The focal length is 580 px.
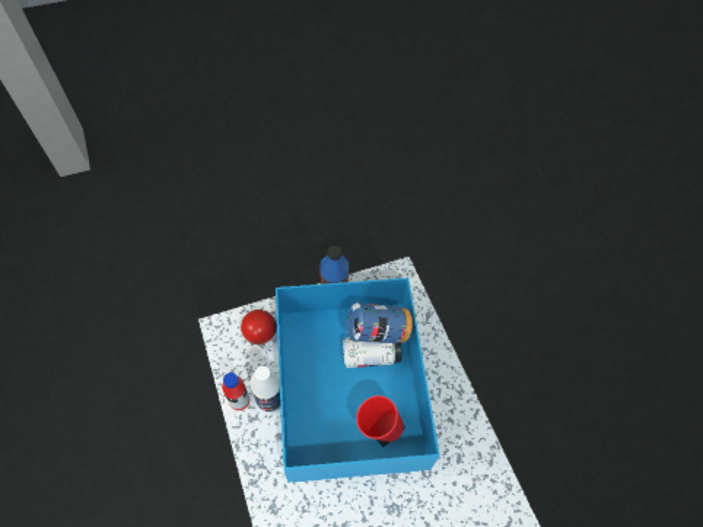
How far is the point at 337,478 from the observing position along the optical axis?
118.2 centimetres

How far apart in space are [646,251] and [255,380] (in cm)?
190.0

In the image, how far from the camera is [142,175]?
2.559 metres

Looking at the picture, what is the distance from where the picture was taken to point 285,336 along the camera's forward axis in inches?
53.28

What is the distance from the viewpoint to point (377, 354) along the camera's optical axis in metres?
1.270

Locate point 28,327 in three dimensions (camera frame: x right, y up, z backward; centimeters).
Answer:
(-122.3, -24.5, -215.0)

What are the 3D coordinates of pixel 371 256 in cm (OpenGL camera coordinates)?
(7.7, 2.6, -236.5)

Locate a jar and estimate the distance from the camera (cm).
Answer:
(378, 323), 120.4 cm

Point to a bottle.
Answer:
(235,391)

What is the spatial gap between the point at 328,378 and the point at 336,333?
0.375 feet

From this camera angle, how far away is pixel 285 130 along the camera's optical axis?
107.24 inches

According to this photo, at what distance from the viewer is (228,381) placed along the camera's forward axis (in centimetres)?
115.5

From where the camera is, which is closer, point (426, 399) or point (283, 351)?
point (426, 399)

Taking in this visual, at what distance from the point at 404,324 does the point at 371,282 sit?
0.444ft

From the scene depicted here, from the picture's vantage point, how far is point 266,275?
2303mm

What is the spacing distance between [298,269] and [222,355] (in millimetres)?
1017

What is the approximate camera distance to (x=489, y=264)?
235.8cm

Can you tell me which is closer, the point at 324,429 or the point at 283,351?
the point at 324,429
